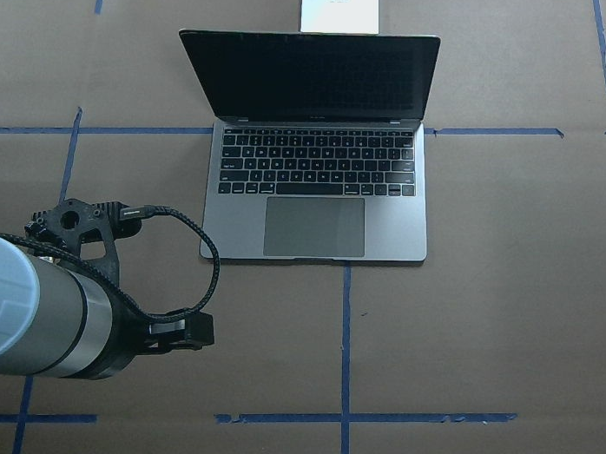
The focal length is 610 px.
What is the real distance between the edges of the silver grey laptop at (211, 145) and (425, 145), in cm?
31.3
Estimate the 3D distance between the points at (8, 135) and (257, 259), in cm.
42.0
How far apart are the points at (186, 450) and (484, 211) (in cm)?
49.6
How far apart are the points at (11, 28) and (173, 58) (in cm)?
26.5
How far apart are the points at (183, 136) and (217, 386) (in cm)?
36.2
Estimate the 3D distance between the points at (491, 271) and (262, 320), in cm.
31.4
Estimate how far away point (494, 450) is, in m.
0.743
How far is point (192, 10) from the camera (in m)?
0.973
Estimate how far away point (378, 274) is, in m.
0.823
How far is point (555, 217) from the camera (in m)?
0.855
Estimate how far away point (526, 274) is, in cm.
82.4
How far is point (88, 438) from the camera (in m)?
0.741
